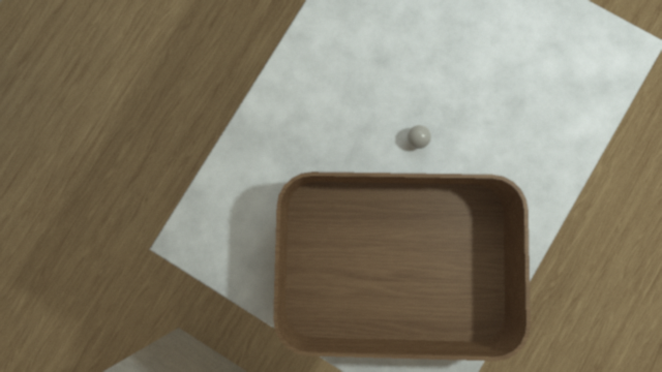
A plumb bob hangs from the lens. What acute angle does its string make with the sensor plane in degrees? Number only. 84
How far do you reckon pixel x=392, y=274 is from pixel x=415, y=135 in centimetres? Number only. 23
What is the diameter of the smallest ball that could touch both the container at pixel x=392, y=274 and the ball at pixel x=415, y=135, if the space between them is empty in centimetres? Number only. 5
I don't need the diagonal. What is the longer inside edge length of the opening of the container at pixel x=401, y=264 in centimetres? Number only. 36
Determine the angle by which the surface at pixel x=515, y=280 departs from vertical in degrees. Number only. 0
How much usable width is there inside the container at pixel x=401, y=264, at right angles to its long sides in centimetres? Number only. 26
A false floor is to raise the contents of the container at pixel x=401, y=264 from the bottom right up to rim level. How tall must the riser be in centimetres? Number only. 9
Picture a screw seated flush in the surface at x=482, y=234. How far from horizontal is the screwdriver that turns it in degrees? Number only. 90
